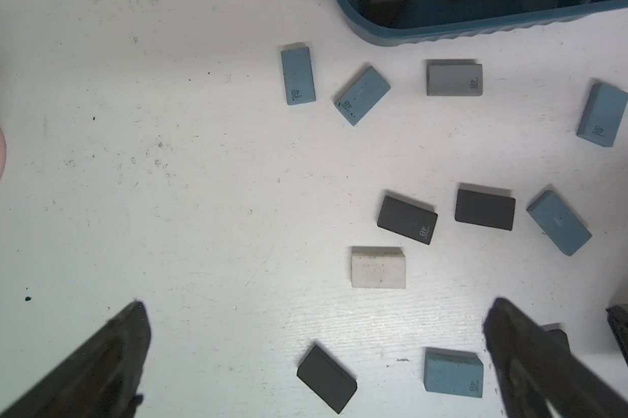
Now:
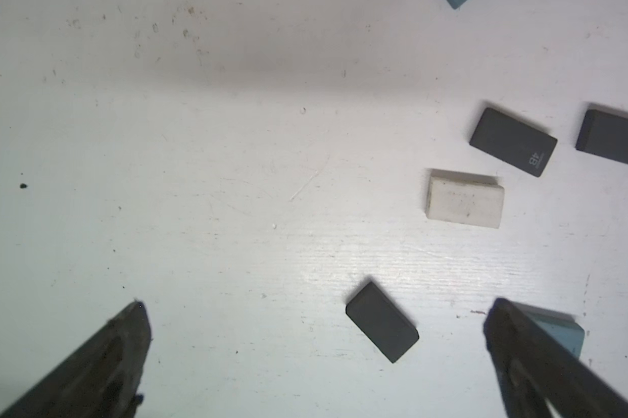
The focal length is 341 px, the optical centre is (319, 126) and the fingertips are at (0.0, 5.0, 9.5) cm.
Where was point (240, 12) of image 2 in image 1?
[197, 143]
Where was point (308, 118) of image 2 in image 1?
[254, 217]
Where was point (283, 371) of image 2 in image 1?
out of view
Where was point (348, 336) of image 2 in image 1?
[302, 395]
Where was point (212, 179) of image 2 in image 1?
[183, 275]
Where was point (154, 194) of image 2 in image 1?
[136, 292]
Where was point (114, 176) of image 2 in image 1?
[103, 282]
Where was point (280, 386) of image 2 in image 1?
out of view
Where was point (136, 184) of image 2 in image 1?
[121, 286]
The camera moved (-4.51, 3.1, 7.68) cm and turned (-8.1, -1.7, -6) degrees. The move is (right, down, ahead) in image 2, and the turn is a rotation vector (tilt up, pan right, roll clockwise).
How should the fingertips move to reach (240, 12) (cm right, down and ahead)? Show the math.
Match in image 1: (197, 143)
Lens distortion: small, but non-square pixels can throw off triangulation
Depth ≈ 22.6 cm
Right of the camera ≈ -5.2 cm
Down from the camera ≈ -7.0 cm
From the fingertips = (right, down, depth) - fingertips = (-5.2, -7.0, 22.6) - (0.0, 5.0, 9.5) = (-5.2, -12.0, 13.1) cm
Between the fingers? no
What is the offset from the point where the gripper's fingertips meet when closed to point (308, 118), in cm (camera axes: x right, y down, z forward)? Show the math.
Match in image 1: (254, 217)
Lens distortion: small
Corrected for the turn = (254, 217) rotated by (8.1, 1.7, 6) degrees = (260, 160)
Parallax in x = 260 - 308 = -48 px
Pixels from centre = 260 - 319 = -59 px
Depth = (focal length * move right - pixels from centre * move ahead) / parallax = (341 * (-4.51) - (-59) * 7.68) / (-48) = (-1537.91 - (-453.12)) / (-48) = -1084.79 / (-48) = 22.6 cm
Right of the camera = (x - centre x) * depth / focal length = (308 - 319) * 22.6 / 341 = -0.7 cm
Down from the camera = (y - centre y) * depth / focal length = (118 - 126) * 22.6 / 341 = -0.5 cm
From the fingertips = (right, down, depth) - fingertips = (-0.7, -0.5, 22.6) - (0.0, 5.0, 9.5) = (-0.7, -5.5, 13.1) cm
Between the fingers? no
